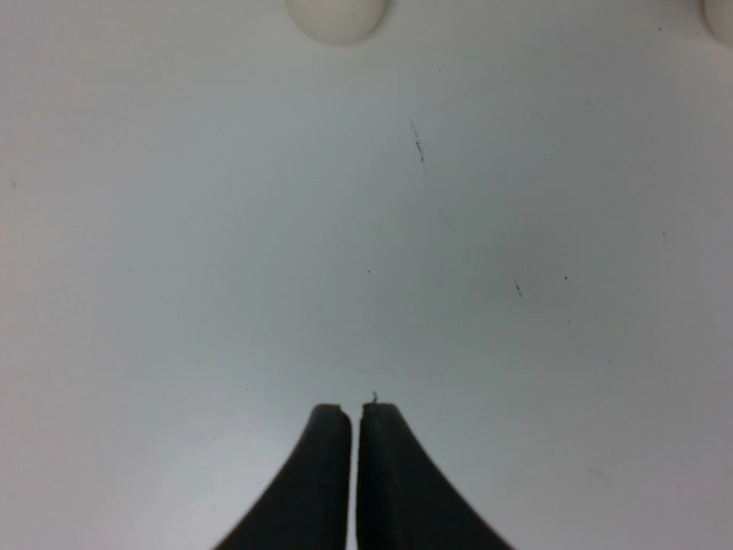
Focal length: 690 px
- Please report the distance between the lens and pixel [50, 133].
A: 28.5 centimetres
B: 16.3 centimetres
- A
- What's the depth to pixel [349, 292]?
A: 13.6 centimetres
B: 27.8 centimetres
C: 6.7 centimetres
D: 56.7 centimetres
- B
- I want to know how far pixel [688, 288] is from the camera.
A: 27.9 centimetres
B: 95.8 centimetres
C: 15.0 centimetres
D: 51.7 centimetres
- A
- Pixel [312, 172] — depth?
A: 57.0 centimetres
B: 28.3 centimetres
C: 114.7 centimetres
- B
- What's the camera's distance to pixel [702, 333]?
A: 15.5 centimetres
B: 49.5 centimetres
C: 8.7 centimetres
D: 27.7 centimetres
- D
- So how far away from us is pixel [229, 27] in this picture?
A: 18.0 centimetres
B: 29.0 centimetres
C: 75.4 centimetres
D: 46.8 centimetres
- B
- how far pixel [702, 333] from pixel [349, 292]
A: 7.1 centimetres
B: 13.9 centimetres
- B
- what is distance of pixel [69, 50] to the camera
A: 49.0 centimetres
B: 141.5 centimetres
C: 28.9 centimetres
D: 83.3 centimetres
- C
